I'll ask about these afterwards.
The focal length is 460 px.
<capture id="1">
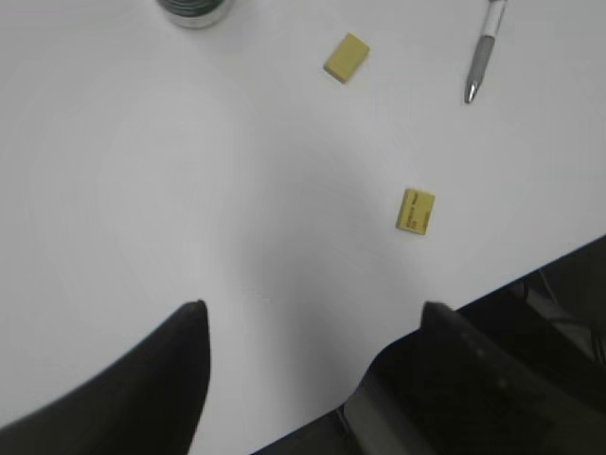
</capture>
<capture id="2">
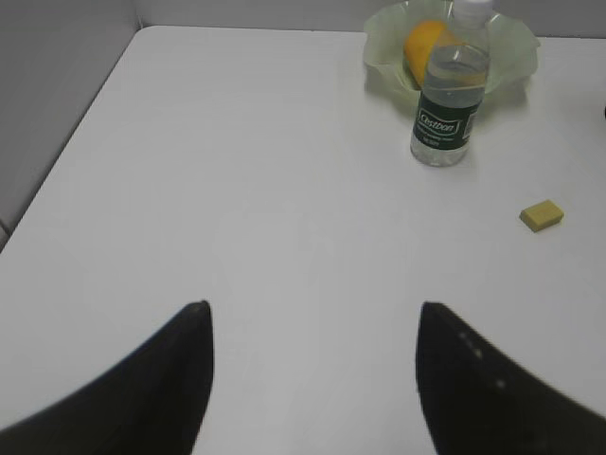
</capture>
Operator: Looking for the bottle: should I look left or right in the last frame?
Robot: right
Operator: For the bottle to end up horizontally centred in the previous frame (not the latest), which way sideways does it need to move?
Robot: right
